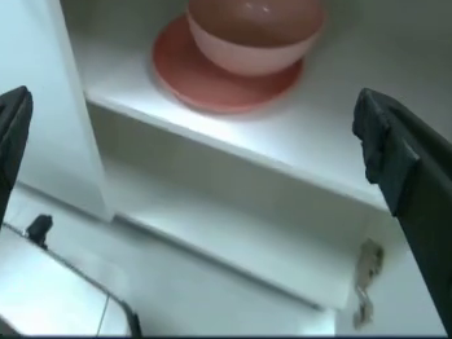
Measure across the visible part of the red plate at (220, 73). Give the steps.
Actual size ≈ 14.4 cm
Endpoints: (153, 49), (278, 95)
Size in pixels = √((278 - 153)² + (95 - 49)²) = 133 px
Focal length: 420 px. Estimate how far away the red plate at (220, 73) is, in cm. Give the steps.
Distance = focal length · actual size / size in pixels = 420 · 14.4 / 133 = 45.5 cm
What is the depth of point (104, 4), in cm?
54.3
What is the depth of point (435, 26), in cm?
48.3
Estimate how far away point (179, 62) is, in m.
0.46
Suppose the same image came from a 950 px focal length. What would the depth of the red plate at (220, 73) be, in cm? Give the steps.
Distance = focal length · actual size / size in pixels = 950 · 14.4 / 133 = 102.9 cm
